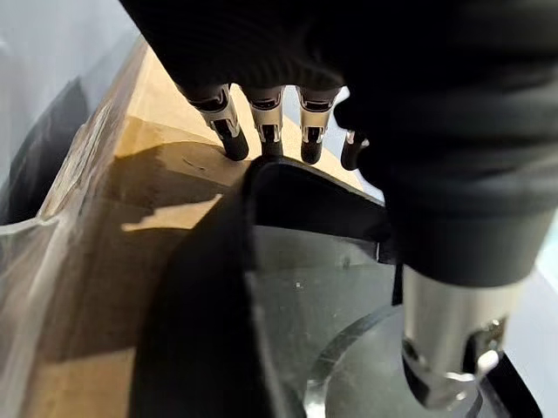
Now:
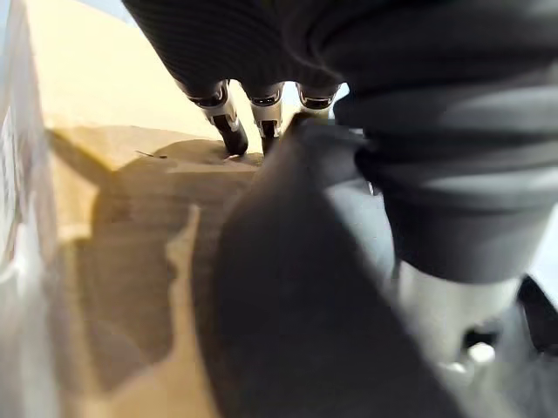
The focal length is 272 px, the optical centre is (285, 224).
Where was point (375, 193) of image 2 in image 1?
[333, 257]
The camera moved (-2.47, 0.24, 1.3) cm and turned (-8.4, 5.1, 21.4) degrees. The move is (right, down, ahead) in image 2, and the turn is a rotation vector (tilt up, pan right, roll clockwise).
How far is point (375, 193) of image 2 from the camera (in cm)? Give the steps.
Match in image 1: (333, 257)
Lens distortion: small
Without the rotation = (333, 257) rotated by (8.4, -5.1, -21.4) degrees = (310, 203)
Disparity in x = 310 − 375 = -65 px
Pixels from centre = 310 − 285 = 25 px
Depth = (focal length × move right − pixels from centre × move ahead) / disparity = (272 × (-2.47) − 25 × 1.3) / (-65) = (-671.84 − 32.5) / (-65) = -704.34 / (-65) = 10.8 cm
